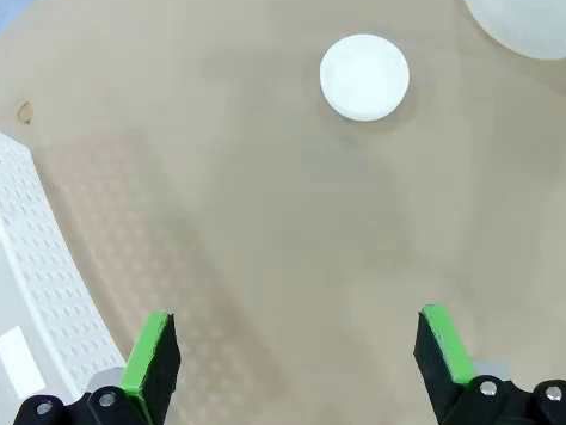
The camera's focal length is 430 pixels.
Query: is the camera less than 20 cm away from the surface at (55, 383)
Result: No.
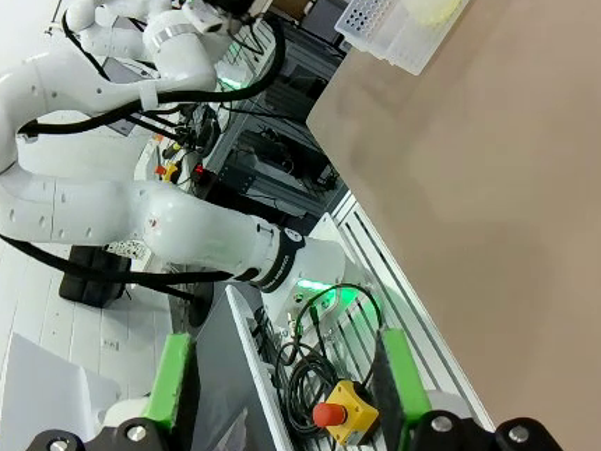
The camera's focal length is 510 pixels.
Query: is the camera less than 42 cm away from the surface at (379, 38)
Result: No.
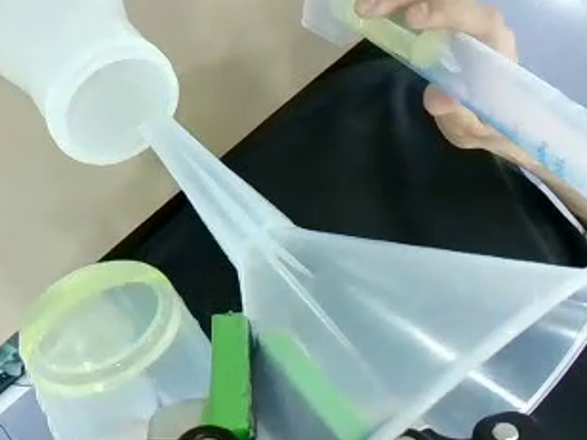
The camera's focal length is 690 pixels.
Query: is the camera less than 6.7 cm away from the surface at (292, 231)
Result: No.
